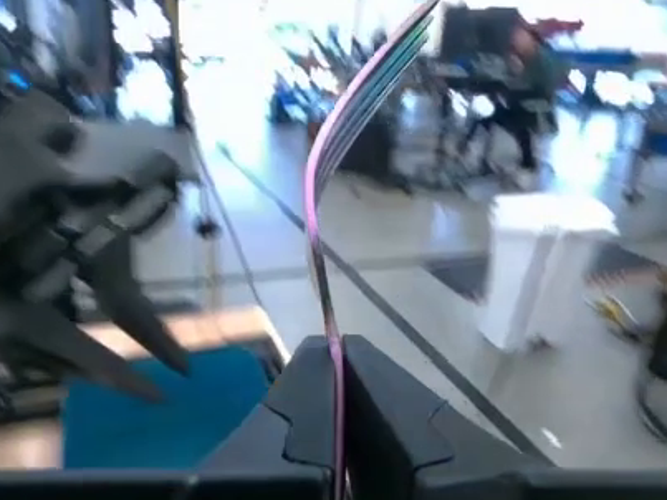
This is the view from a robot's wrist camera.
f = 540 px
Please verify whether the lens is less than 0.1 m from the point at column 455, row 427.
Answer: Yes.
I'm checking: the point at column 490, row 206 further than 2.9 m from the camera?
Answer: Yes.
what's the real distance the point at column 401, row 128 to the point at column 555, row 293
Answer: It's about 3.08 m.
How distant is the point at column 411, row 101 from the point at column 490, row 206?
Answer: I get 1.30 m.
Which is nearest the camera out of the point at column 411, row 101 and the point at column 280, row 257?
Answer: The point at column 280, row 257, it seems.
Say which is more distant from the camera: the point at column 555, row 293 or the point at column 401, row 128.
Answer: The point at column 401, row 128 sits farther back.
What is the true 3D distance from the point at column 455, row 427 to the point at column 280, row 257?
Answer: About 3.03 m.
